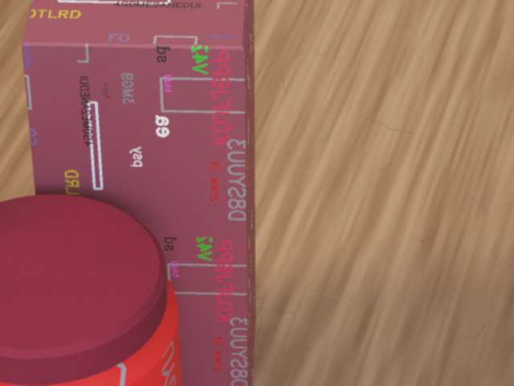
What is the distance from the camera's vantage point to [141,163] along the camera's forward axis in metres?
0.666

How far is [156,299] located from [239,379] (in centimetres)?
10.8

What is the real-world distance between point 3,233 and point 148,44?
0.249 feet

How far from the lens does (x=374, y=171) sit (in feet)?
2.917

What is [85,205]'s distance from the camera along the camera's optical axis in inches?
25.94

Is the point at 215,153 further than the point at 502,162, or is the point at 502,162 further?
the point at 502,162

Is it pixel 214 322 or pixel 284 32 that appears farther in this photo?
pixel 284 32

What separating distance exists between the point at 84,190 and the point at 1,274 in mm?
54

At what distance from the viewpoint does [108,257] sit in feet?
2.095

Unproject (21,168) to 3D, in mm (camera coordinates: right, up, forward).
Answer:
(-103, 11, 892)

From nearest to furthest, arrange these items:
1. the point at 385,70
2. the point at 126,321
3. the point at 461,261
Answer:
1. the point at 126,321
2. the point at 461,261
3. the point at 385,70

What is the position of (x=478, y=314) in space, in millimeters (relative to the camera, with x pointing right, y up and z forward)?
(89, -48, 817)

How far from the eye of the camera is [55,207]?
25.92 inches

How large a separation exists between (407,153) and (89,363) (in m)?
0.317

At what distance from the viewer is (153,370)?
0.631 metres

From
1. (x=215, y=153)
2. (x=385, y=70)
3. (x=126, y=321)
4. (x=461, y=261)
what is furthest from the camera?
(x=385, y=70)

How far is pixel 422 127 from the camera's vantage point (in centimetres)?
91.4

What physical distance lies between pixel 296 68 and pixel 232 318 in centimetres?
26.3

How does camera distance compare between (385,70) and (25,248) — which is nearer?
(25,248)

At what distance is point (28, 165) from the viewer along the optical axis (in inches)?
35.17

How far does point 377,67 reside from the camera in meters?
0.950

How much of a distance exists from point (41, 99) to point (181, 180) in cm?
5.4

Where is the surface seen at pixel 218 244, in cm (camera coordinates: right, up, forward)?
(-1.3, -1.7, 68.7)
